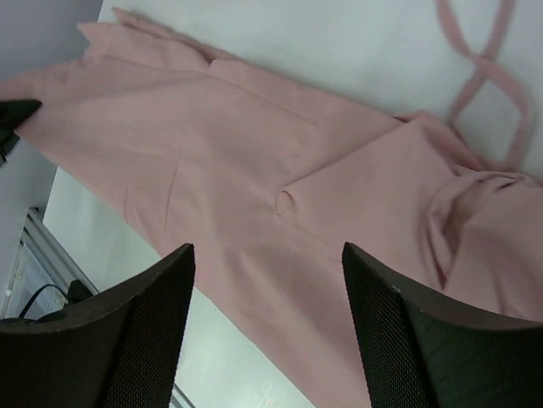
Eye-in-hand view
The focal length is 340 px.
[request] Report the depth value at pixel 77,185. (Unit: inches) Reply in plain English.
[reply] Estimated at 21.8 in.
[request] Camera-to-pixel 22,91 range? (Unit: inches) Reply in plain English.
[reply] It's about 17.5 in away.
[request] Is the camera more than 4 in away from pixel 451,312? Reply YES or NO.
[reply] NO
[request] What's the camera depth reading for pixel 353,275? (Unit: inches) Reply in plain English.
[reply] About 5.2 in from the camera.
